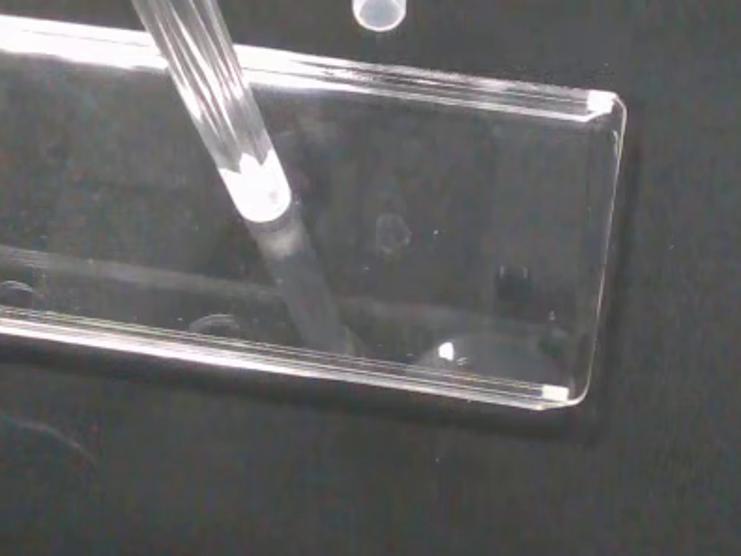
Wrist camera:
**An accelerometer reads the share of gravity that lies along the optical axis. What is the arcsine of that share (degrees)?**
67°

